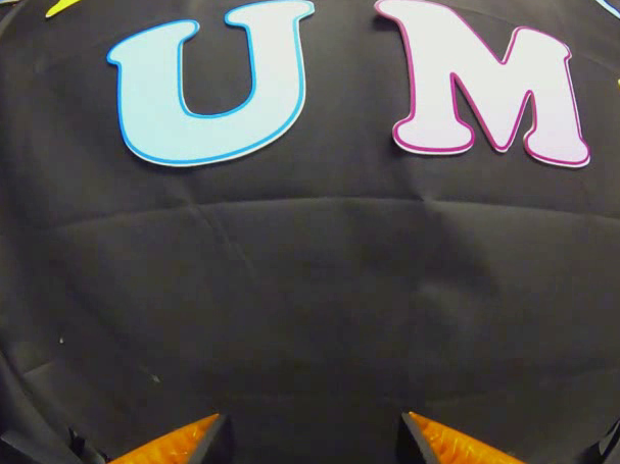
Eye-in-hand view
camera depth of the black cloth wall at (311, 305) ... 478 mm.
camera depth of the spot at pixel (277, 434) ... 526 mm.
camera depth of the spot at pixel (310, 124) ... 431 mm.
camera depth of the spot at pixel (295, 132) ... 434 mm.
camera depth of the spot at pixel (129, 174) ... 454 mm.
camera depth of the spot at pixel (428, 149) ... 428 mm.
